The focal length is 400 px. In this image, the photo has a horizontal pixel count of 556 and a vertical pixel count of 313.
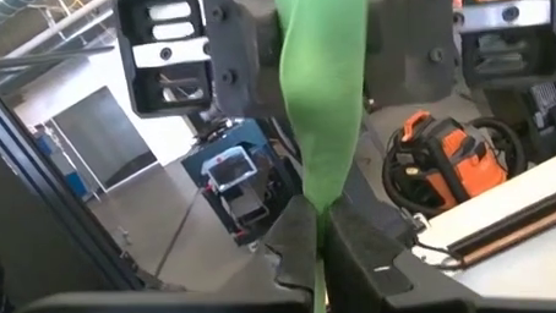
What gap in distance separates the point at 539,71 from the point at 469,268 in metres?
0.51

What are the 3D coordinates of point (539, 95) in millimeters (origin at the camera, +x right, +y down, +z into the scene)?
(1296, -301, 1914)

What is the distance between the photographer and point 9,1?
359.7 cm

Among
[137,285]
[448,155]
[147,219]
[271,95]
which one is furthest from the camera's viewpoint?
[147,219]

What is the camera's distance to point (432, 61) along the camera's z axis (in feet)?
0.46

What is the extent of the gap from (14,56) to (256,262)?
5171 mm

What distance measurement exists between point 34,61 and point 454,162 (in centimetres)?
441.9

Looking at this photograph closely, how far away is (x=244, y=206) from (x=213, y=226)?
2.750 feet

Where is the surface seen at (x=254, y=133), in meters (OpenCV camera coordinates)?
(-0.163, -0.158, 2.743)

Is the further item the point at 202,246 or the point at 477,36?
the point at 202,246

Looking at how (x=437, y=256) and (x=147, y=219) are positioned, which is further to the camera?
(x=147, y=219)

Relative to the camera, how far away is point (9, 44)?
14.083 feet

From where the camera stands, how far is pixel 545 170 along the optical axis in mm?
699

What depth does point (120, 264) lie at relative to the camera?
58.5cm

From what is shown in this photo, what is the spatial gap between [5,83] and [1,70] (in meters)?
0.30

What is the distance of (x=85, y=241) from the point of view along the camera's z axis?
56.8 centimetres

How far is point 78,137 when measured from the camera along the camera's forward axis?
178.45 inches

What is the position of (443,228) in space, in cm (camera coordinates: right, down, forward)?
(29.7, 12.8, 70.5)

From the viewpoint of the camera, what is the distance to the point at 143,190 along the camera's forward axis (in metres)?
4.90

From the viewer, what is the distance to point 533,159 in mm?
2026

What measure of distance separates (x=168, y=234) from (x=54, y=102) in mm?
2160

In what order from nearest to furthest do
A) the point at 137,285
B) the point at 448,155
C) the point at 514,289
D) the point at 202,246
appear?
the point at 514,289 < the point at 137,285 < the point at 448,155 < the point at 202,246
